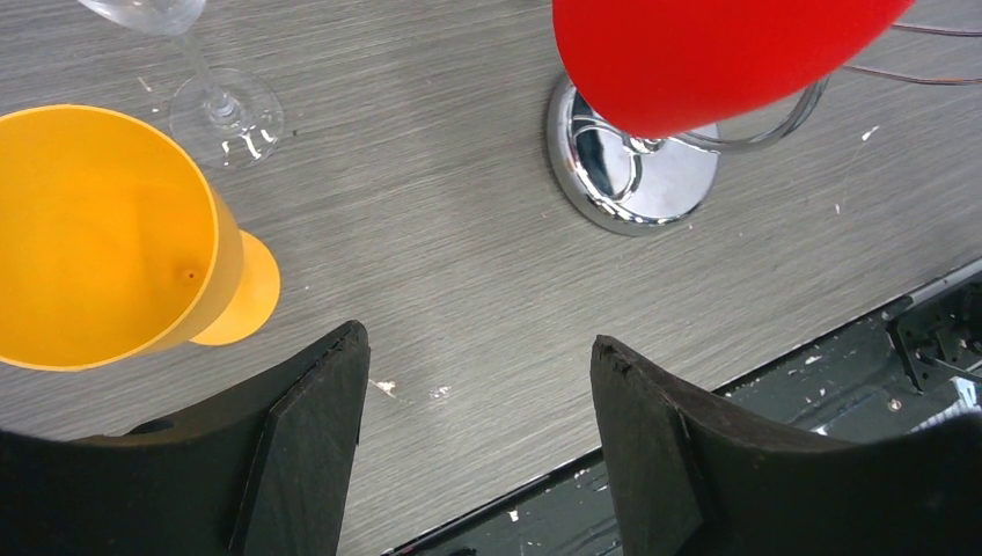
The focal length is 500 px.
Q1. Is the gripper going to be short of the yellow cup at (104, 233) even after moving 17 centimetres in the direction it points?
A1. No

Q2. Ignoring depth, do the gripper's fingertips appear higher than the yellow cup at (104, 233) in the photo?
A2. No

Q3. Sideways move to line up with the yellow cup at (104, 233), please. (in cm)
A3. Left: 16.7 centimetres

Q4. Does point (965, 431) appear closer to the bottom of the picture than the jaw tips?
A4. Yes

